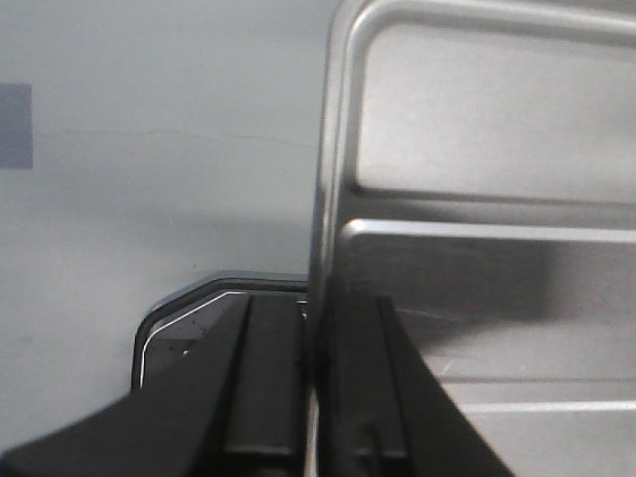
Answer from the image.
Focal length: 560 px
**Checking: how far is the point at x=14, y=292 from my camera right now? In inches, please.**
33.7 inches.

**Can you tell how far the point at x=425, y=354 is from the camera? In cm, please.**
13.6 centimeters.

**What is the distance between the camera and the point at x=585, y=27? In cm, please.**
13.0 centimeters.

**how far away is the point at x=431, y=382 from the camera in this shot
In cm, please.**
8.4 centimeters.

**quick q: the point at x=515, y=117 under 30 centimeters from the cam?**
Yep.

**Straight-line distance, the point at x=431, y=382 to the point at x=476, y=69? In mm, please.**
80 millimeters.

